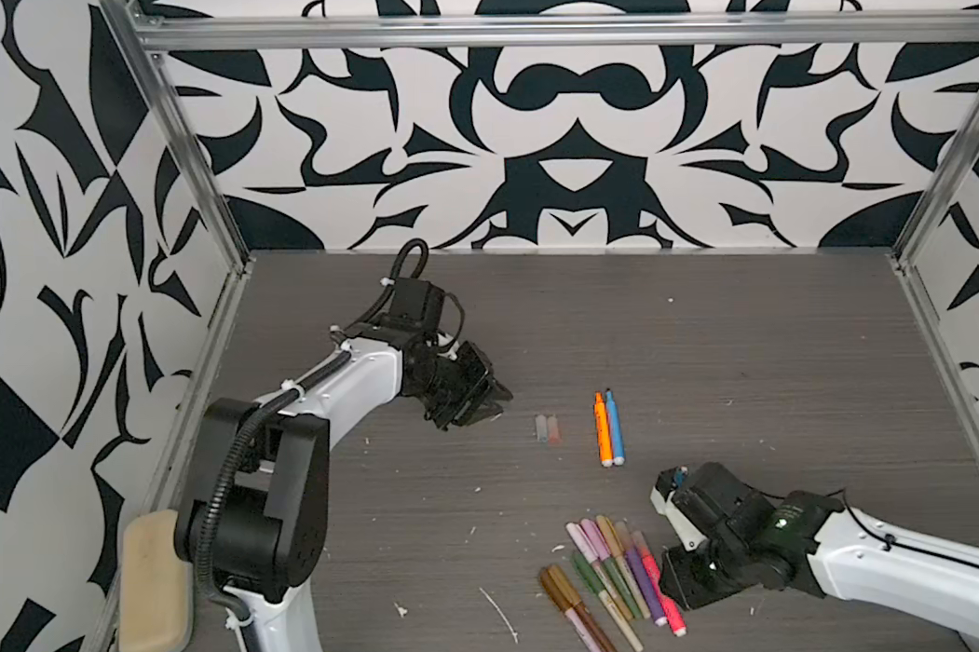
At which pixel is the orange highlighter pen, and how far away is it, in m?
(605, 431), 0.992 m
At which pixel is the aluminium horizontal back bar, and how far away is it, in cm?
(139, 25), 92.8 cm
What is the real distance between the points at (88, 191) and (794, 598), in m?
1.011
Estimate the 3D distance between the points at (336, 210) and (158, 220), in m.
0.272
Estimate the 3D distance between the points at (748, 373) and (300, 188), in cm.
78.1
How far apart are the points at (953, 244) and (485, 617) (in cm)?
93.6
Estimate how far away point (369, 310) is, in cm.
79.4
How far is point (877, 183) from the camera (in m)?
1.176
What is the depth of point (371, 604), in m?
0.863
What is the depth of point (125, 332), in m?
0.959
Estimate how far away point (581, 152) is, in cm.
111.6
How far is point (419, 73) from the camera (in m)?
1.019
